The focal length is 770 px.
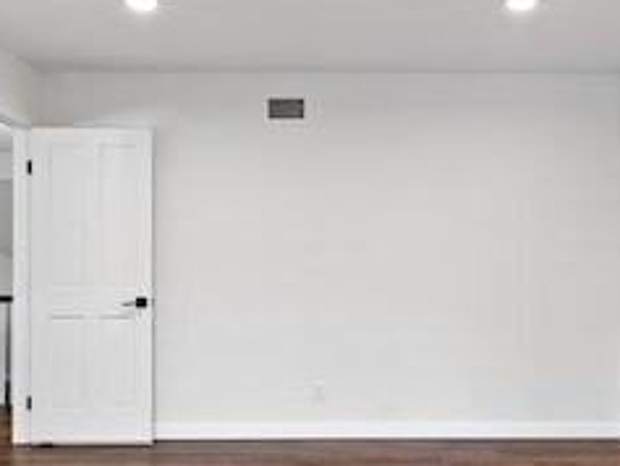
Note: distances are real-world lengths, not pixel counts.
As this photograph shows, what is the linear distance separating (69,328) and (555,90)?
3738 mm

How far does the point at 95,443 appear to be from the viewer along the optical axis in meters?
5.29

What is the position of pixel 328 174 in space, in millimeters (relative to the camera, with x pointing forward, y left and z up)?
(5432, -144, 408)

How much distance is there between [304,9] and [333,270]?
1958 mm

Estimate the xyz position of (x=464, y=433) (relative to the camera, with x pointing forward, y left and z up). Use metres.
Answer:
(5.30, -1.09, -1.41)

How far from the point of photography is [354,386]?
17.6 ft

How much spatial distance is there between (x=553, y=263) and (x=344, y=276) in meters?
1.48

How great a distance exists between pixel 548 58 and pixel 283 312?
8.10 feet

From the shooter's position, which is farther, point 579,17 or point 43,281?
point 43,281

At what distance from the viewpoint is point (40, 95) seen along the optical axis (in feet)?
18.2

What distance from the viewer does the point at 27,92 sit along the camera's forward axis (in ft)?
17.5

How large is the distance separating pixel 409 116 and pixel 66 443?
10.6 ft

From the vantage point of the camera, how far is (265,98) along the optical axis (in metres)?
5.46

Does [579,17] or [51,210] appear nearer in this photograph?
[579,17]

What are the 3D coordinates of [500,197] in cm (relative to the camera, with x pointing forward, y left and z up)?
(536, -136, 25)

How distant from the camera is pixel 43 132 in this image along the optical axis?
5.34m

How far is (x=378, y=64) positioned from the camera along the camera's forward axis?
5.20 meters

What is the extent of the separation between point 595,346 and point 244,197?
2677 millimetres

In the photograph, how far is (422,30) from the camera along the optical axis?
441 centimetres

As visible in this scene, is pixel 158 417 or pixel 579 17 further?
pixel 158 417

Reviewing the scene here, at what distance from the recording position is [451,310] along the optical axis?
17.6ft
